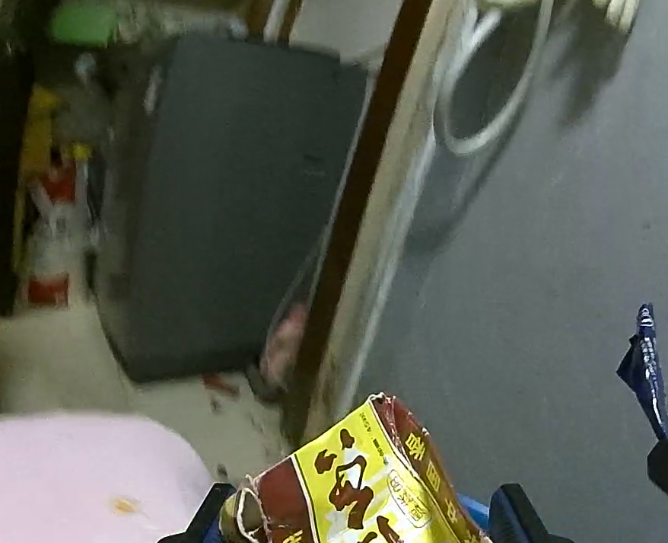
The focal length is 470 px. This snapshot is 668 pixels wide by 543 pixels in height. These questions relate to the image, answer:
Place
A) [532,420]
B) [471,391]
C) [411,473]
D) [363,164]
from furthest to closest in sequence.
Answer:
[363,164] > [471,391] > [532,420] > [411,473]

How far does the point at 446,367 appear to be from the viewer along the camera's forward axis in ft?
2.746

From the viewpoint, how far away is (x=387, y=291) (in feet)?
2.841

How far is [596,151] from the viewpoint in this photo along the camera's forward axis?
619mm

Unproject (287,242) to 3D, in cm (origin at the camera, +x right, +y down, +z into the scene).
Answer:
(-11.6, -7.4, 116.9)

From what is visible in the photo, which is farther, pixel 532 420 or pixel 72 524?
pixel 532 420

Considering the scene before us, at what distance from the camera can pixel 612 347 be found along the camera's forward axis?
57.3 cm

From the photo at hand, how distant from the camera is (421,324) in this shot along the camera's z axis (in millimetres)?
902

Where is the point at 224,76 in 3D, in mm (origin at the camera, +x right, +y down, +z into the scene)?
(-233, -424, 920)

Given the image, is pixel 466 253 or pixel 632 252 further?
pixel 466 253

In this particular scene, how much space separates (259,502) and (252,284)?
3.557 ft

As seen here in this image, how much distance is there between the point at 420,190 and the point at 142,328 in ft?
2.289

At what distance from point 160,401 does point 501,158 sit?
36.44 inches

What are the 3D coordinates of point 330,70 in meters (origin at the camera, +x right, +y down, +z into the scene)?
(-0.014, -0.490, 1.058)

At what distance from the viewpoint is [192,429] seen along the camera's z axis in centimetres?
99.8

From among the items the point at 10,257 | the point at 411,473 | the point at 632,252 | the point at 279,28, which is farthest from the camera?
the point at 279,28

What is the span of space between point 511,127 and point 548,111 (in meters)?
0.079

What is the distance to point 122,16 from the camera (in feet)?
4.642

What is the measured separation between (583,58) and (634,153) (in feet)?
0.645

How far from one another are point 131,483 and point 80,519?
3.6 centimetres

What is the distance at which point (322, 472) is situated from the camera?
0.095 meters

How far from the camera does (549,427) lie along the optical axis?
64.2cm

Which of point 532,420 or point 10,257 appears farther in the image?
point 10,257
